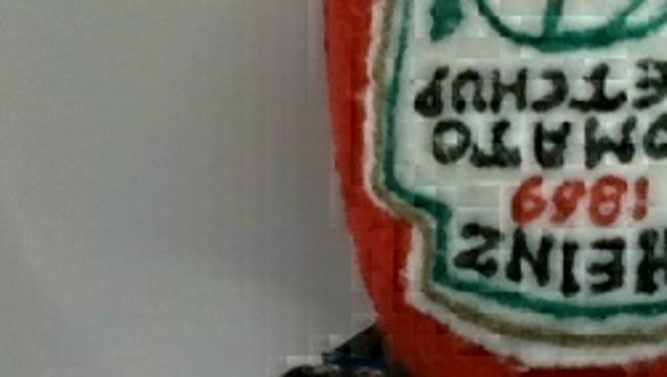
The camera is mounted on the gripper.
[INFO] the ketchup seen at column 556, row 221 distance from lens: 12 centimeters
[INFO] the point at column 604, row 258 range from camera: 12 centimeters
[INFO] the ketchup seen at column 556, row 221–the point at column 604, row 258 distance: 1 centimeter
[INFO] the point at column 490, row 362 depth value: 13 centimeters
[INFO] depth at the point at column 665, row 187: 12 centimeters
